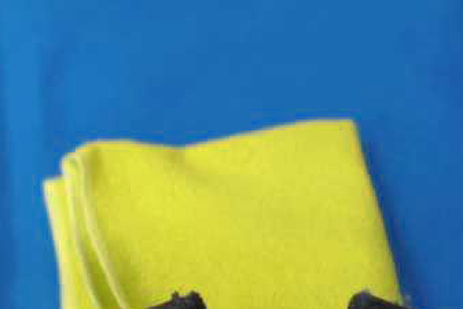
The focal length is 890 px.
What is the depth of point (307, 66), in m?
0.498
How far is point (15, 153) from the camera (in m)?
0.463
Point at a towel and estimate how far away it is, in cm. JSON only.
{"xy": [227, 256], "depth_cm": 40.3}
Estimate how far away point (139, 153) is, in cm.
43.4
